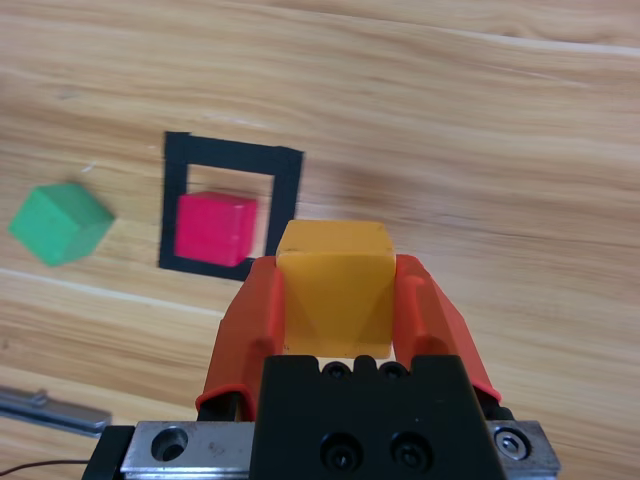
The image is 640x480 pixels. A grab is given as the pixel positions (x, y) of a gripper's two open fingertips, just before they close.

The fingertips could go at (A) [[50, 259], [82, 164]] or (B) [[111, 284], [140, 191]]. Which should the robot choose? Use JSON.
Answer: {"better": "A", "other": "slips"}

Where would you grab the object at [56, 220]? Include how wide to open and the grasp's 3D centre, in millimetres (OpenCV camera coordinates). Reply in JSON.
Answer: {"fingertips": [[65, 170], [90, 268]], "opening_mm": 75, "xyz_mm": [-181, -21, 291]}

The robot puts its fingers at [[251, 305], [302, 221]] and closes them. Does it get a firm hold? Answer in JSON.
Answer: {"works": false, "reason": "misses"}

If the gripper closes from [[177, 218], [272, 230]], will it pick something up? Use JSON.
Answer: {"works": true}

